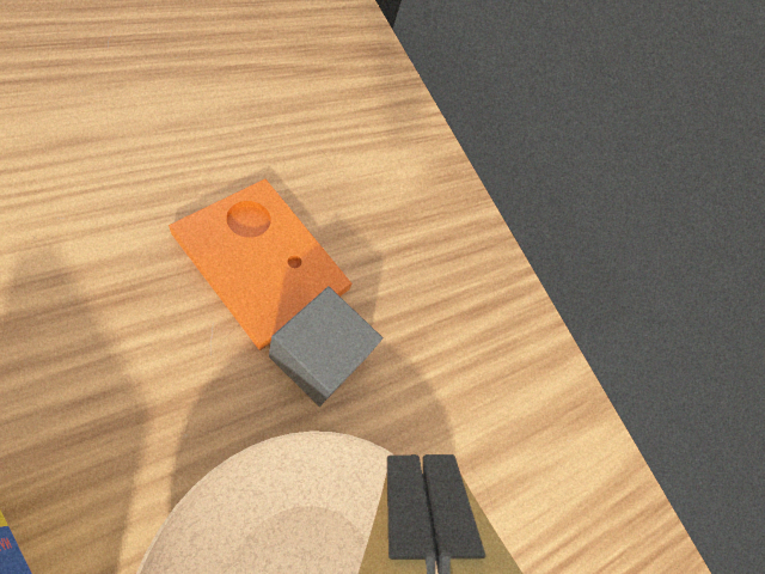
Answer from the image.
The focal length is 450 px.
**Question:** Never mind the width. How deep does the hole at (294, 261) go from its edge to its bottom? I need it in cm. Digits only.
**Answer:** 0.6

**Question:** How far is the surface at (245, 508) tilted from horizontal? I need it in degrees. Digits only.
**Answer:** 32

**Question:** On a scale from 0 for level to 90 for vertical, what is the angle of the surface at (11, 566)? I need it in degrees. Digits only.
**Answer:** 90

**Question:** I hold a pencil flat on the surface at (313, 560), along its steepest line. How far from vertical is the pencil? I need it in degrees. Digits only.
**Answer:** 90

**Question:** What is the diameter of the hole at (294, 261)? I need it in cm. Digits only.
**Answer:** 0.8

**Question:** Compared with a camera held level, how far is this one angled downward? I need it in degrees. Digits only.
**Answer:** 61

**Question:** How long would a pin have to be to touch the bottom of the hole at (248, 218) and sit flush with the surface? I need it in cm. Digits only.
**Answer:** 0.6

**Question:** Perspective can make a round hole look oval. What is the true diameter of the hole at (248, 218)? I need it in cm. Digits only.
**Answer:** 2.6

